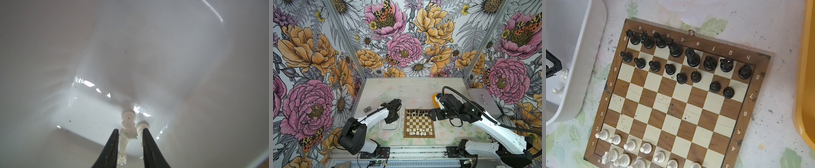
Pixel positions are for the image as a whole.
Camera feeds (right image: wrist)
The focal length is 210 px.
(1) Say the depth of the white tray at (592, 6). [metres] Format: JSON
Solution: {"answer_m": 0.344}
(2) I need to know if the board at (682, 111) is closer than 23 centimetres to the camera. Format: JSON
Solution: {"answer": false}
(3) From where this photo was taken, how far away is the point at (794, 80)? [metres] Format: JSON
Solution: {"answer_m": 0.316}
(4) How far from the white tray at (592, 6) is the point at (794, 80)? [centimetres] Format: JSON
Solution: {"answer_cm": 31.8}
